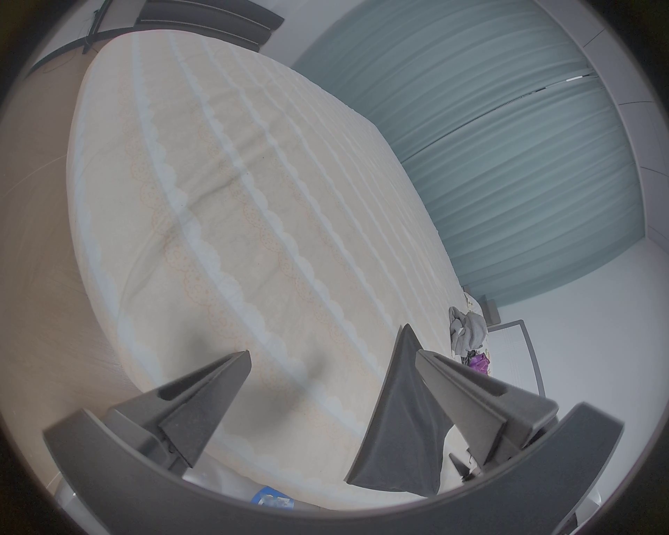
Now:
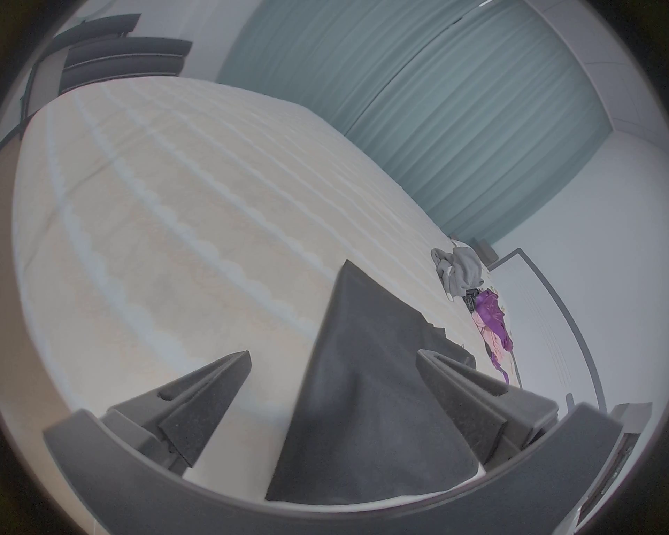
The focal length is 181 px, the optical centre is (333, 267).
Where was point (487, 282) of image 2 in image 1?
[485, 346]
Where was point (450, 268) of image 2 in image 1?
[461, 329]
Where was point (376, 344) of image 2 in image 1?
[411, 389]
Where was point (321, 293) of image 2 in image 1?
[390, 348]
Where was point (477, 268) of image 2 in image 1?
[482, 334]
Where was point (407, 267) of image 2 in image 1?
[433, 325]
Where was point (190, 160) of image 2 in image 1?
[314, 199]
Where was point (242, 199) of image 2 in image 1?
[353, 257]
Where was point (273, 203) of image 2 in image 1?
[369, 262]
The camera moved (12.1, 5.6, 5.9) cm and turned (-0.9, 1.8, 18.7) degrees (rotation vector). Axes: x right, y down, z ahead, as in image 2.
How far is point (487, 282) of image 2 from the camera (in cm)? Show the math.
In image 1: (485, 346)
Lens distortion: too large to triangulate
Depth ~ 82.0 cm
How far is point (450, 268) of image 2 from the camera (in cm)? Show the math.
In image 1: (461, 329)
Lens distortion: too large to triangulate
Depth ~ 49.8 cm
